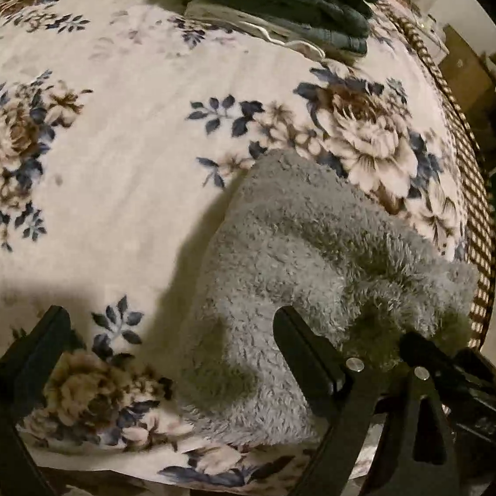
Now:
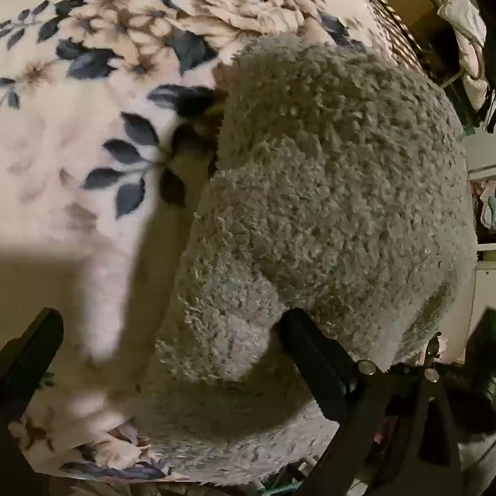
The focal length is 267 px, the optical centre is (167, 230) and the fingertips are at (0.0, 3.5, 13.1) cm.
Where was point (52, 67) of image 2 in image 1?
[246, 163]
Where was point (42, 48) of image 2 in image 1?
[237, 143]
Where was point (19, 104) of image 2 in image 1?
[224, 187]
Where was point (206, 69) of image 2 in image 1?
[348, 193]
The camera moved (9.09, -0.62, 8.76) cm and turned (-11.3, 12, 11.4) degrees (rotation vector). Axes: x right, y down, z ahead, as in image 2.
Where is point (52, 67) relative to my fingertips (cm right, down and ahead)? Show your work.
Match in image 1: (246, 163)
Lens distortion: too large to triangulate
Depth by eye ≈ 15.6 cm
Right of the camera ≈ -8.5 cm
Down from the camera ≈ -12.1 cm
From the fingertips = (right, down, depth) − fingertips = (-8.5, -12.1, 15.6) − (0.0, 3.5, 13.1) = (-8.5, -15.6, 2.5) cm
Would closing now pinch that exact spot? no
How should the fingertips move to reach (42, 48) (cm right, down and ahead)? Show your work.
Match in image 1: (237, 143)
Lens distortion: too large to triangulate
Depth by eye ≈ 15.6 cm
Right of the camera ≈ -9.8 cm
Down from the camera ≈ -14.3 cm
From the fingertips = (right, down, depth) − fingertips = (-9.8, -14.3, 15.6) − (0.0, 3.5, 13.1) = (-9.8, -17.8, 2.5) cm
Would closing now pinch that exact spot? no
